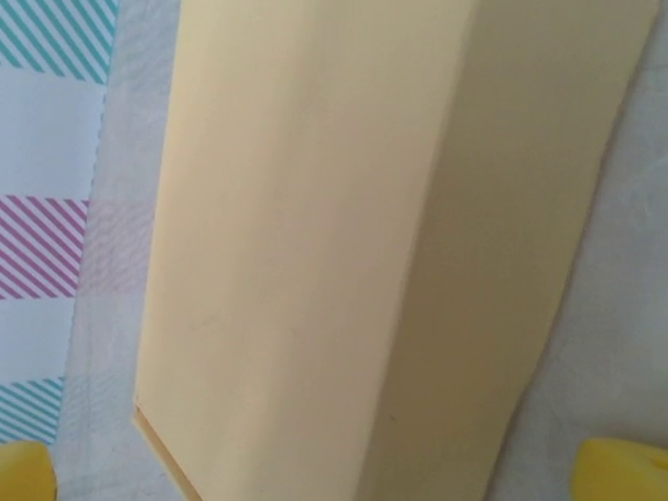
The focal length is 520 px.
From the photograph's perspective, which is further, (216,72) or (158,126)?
(158,126)

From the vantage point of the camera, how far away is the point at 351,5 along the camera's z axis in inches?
3.59

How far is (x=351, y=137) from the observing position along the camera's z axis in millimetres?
92

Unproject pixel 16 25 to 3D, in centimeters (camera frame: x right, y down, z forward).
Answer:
(-19.2, -13.6, 30.6)

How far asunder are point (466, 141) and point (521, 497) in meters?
0.080

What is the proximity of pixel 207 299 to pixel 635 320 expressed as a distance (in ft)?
0.312

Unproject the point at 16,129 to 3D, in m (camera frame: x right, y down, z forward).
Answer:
(-0.209, -0.080, 0.331)

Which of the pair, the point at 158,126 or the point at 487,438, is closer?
the point at 487,438

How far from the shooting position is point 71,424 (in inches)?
15.40

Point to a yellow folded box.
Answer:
(328, 261)

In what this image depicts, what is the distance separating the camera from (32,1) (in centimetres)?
30.5

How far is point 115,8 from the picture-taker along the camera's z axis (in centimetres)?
33.3

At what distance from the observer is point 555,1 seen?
8.0 cm

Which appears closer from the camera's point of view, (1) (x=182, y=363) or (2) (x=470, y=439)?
(2) (x=470, y=439)

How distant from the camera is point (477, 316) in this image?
0.093 m

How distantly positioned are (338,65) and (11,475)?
8.8 centimetres

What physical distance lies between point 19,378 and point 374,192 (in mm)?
448

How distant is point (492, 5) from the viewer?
0.074 meters
